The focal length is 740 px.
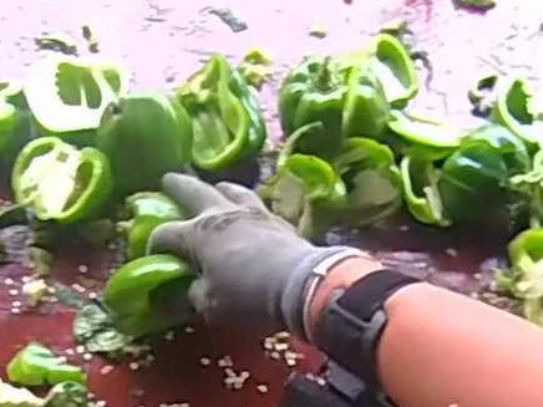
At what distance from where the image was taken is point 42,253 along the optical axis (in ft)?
1.678

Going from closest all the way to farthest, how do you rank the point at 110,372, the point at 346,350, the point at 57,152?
the point at 346,350
the point at 110,372
the point at 57,152

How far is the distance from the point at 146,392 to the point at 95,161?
6.35 inches

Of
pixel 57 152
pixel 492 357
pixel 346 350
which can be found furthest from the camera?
pixel 57 152

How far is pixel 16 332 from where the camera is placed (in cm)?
47.5

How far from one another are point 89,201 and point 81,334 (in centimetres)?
9.1

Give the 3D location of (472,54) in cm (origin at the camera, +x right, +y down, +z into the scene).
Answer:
(17.9, -13.3, 68.6)

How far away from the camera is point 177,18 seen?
68.0 centimetres

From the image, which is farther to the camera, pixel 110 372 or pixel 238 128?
pixel 238 128

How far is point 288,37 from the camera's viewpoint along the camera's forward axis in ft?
2.225

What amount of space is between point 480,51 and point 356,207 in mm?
238

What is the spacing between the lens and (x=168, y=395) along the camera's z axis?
0.461 meters

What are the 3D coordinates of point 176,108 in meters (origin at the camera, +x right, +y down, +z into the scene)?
(-0.068, -0.067, 0.527)

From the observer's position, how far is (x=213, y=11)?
27.18 inches

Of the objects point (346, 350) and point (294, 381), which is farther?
point (294, 381)

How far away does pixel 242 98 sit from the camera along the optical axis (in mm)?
575

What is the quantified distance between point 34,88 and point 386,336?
35.9 cm

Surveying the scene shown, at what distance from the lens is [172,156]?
0.529 m

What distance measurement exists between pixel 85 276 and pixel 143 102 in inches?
5.09

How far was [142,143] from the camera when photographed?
52.4cm

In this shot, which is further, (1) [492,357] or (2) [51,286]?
(2) [51,286]

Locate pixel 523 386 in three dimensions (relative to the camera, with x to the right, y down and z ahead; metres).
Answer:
(0.097, 0.071, 0.287)

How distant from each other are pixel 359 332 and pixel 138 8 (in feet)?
1.442
